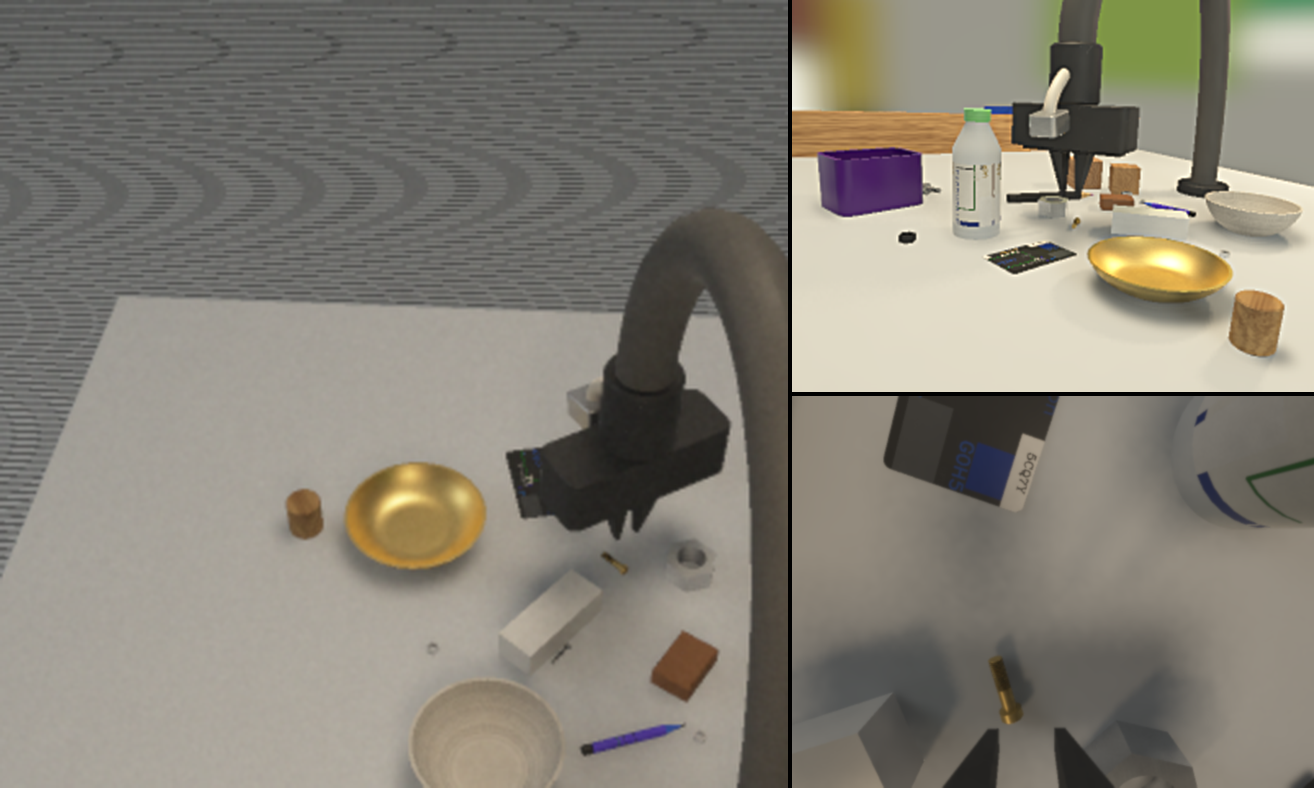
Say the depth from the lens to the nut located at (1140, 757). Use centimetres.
11.4 centimeters
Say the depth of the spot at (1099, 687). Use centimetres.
13.0 centimeters
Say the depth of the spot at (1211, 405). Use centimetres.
9.3 centimeters
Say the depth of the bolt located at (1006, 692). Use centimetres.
12.0 centimeters
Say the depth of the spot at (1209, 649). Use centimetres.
13.1 centimeters
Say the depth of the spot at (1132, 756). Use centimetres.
11.3 centimeters
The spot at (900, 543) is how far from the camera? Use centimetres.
11.4 centimeters
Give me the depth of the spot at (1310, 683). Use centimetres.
13.6 centimeters
